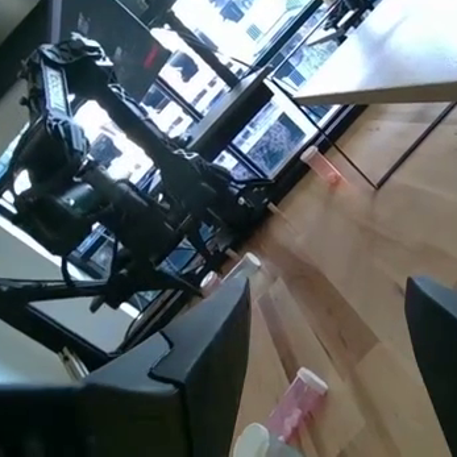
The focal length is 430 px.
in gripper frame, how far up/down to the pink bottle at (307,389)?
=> 7.4 in down
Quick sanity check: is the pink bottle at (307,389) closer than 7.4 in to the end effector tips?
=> no
